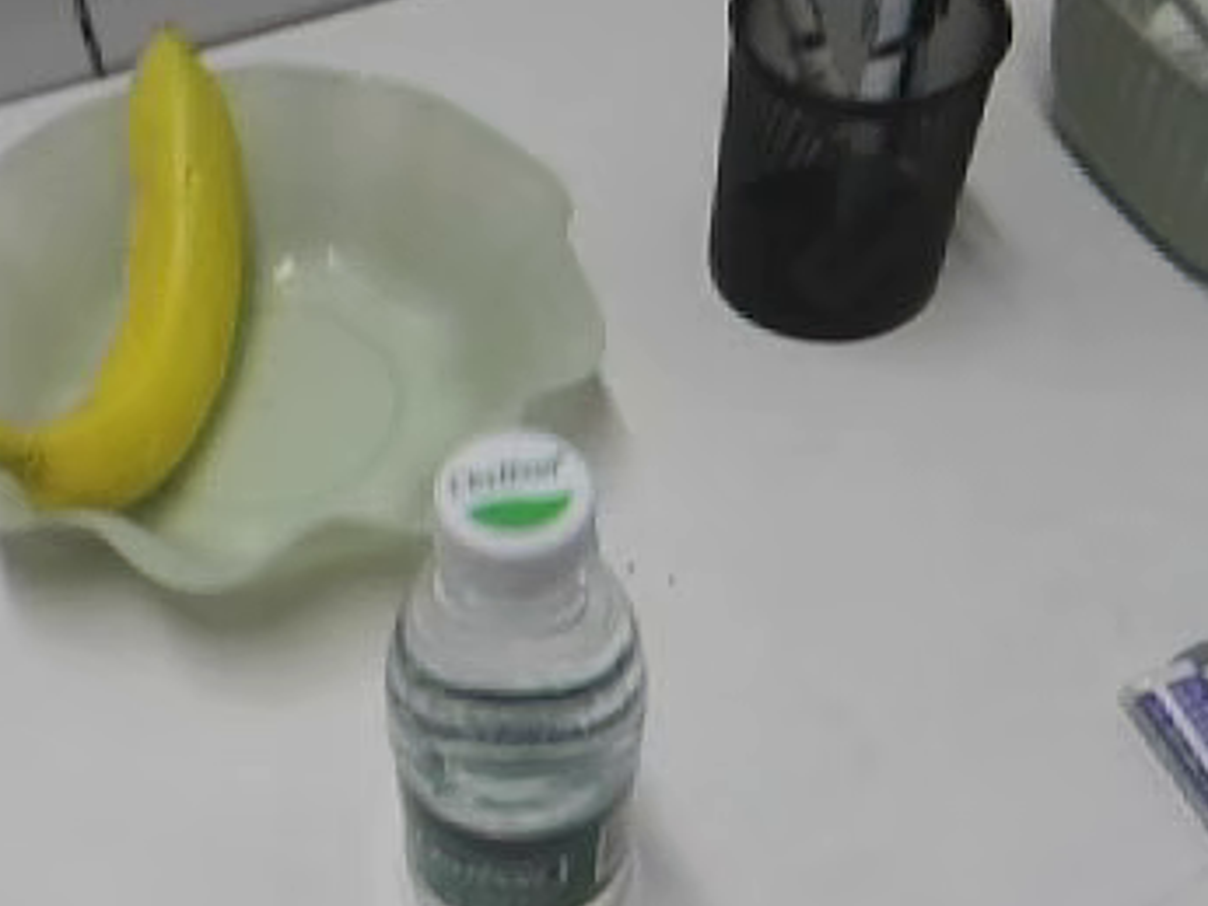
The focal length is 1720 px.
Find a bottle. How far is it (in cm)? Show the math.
Location: (519, 676)
Edge pixels: (390, 694), (642, 694)
Size in pixels = 642 − 390 = 252 px
Real size ≈ 5.4 cm
Distance from the camera = focal length × real size ÷ size in pixels = 1720 × 5.4 ÷ 252 = 36.9 cm
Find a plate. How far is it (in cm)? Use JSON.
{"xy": [425, 302], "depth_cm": 57.4}
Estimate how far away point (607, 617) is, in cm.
35.4
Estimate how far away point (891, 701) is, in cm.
49.0
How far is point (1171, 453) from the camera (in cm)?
53.3
